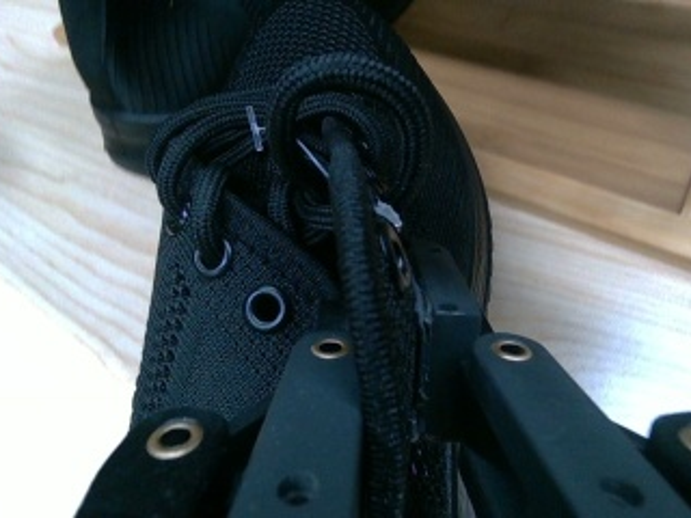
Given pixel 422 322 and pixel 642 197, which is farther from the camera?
pixel 642 197

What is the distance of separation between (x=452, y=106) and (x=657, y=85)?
0.11 metres

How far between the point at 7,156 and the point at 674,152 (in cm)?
39.5

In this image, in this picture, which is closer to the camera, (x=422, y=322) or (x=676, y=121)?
(x=422, y=322)

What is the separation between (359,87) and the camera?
92 mm

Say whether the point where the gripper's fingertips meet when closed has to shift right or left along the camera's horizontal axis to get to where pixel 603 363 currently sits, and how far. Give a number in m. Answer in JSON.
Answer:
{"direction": "right", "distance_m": 0.089}

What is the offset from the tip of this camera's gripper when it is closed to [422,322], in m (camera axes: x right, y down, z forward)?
(0.002, 0.003, -0.030)

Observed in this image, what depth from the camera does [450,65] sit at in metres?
0.28

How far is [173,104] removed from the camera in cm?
21.8

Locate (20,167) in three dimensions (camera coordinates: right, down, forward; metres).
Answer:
(-0.211, -0.060, 0.307)

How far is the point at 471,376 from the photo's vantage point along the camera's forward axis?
0.08 m

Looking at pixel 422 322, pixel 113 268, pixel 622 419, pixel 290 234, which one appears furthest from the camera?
pixel 113 268

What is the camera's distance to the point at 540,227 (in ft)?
0.71

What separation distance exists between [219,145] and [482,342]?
7.5 centimetres

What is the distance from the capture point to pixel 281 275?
4.30 inches

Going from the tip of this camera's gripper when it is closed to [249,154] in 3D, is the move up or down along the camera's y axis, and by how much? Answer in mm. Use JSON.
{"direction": "up", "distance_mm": 33}

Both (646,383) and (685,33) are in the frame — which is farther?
(685,33)

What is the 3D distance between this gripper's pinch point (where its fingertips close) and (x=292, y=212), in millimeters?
31

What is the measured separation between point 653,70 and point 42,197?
36.1cm

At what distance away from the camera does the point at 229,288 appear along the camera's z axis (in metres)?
0.11

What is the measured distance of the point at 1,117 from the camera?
340 millimetres

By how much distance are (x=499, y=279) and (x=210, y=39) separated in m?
0.17

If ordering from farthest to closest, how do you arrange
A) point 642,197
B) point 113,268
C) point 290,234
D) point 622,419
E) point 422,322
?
1. point 113,268
2. point 642,197
3. point 622,419
4. point 290,234
5. point 422,322

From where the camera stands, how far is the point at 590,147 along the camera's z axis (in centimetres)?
23.1

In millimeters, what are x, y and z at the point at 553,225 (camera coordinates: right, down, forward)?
(97, -15, 215)

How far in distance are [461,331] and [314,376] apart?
0.03 meters

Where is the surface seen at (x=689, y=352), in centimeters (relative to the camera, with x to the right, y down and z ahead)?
(13.3, 3.6, 17.7)
